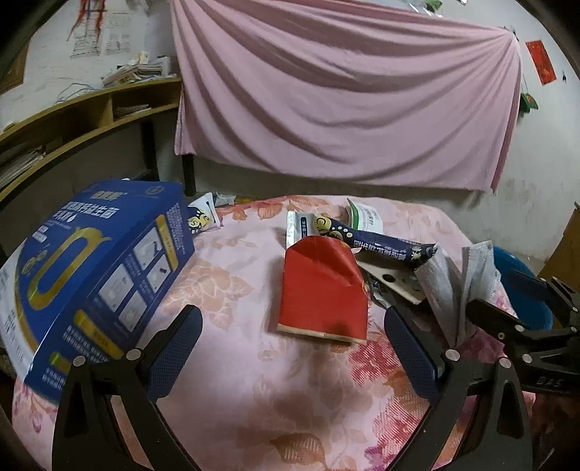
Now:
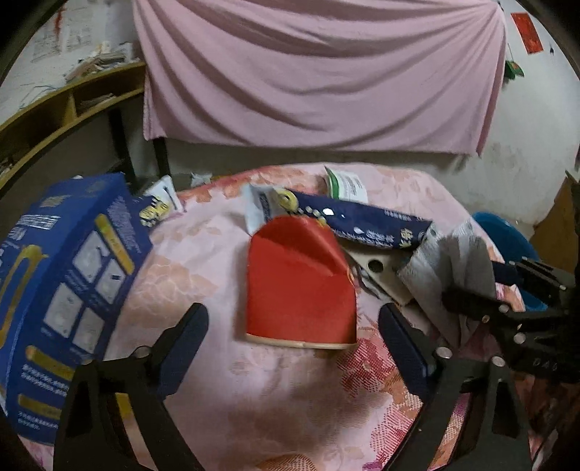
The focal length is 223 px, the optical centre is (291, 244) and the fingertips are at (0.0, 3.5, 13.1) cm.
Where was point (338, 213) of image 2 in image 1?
[359, 237]
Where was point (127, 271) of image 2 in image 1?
[172, 267]
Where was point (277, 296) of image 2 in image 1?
[306, 297]
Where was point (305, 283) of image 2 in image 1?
[328, 289]
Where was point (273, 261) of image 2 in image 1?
[304, 270]
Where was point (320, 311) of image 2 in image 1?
[339, 314]
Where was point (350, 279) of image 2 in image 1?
[364, 290]
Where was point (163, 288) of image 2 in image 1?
[205, 285]
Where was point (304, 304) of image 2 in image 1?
[327, 305]
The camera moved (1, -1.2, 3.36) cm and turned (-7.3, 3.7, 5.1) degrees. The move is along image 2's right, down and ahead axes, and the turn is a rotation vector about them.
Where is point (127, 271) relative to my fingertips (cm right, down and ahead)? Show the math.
In image 1: (172, 267)
Lens distortion: too large to triangulate
Depth: about 12.9 cm
Right of the camera: about -11.9 cm
Down from the camera: about 1.9 cm
Offset = (right, down, depth) - fingertips = (-11.9, 1.9, 12.9) - (0.0, 3.5, 13.1) = (-11.9, -1.6, -0.2) cm
Between the fingers? no
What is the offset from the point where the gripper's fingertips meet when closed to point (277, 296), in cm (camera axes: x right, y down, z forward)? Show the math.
In image 1: (306, 297)
Lens distortion: small
Corrected for the turn = (306, 297) rotated by (7.3, -3.7, -5.1) degrees = (295, 267)
Shift in y = 267 - 296 = -29 px
Pixels from centre = 267 - 244 = 23 px
Depth = (focal length * move down - pixels from centre * move ahead) / shift = (223 * (-1.2) - 23 * 3.36) / (-29) = (-267.6 - 77.28) / (-29) = -344.88 / (-29) = 11.9 cm
Right of the camera = (x - centre x) * depth / focal length = (277 - 291) * 11.9 / 223 = -0.7 cm
Down from the camera = (y - centre y) * depth / focal length = (296 - 244) * 11.9 / 223 = 2.8 cm
Offset = (right, down, depth) - fingertips = (-0.7, 2.8, 11.9) - (0.0, 3.5, 13.1) = (-0.7, -0.7, -1.2) cm
Between the fingers? yes
